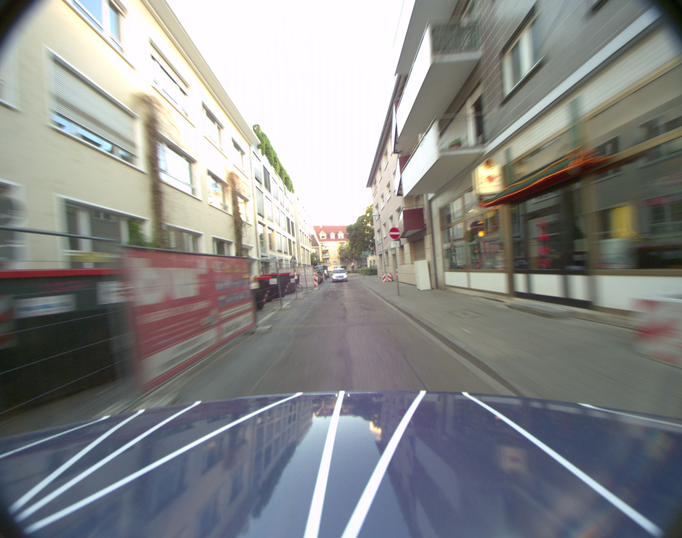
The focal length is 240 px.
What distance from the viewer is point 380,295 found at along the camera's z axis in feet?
42.4

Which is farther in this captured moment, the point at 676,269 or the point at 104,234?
the point at 104,234

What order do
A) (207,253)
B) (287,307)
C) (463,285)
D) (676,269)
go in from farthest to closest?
1. (207,253)
2. (287,307)
3. (463,285)
4. (676,269)

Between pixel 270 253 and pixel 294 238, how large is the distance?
13.9m

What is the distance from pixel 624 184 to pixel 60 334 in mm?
8620

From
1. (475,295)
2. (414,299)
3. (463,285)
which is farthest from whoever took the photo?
(414,299)

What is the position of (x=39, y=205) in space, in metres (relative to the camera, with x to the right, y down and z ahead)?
(-7.41, -1.61, 5.86)

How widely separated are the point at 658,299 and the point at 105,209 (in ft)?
42.3

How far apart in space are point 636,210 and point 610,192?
54cm

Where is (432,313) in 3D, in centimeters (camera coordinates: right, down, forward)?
(274, 126, 726)

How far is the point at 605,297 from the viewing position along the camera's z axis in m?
4.18

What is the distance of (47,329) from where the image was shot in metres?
2.83

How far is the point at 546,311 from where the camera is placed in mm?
5418

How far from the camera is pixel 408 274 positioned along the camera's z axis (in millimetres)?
15889

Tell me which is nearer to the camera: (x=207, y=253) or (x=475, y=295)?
(x=475, y=295)

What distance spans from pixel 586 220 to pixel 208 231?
588 inches

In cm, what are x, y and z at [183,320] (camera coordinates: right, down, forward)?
(-241, 75, 364)

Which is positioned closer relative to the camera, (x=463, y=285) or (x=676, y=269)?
(x=676, y=269)

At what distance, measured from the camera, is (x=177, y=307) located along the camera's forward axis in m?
3.57

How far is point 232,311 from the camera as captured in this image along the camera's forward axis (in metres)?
5.10

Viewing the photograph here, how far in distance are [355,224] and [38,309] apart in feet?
141

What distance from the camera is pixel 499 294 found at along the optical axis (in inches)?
276

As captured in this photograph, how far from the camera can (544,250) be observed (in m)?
5.83
